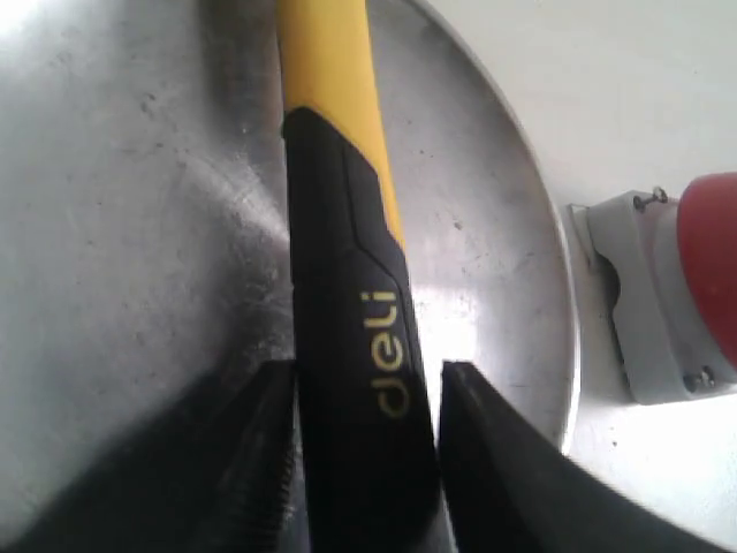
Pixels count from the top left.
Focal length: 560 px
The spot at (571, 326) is 1.6 centimetres above the work surface.
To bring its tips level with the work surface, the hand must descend 3.2 centimetres.
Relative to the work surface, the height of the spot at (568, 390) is 1.6 centimetres.
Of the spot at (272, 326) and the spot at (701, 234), the spot at (701, 234) is higher.
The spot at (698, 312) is 3.6 centimetres above the work surface.
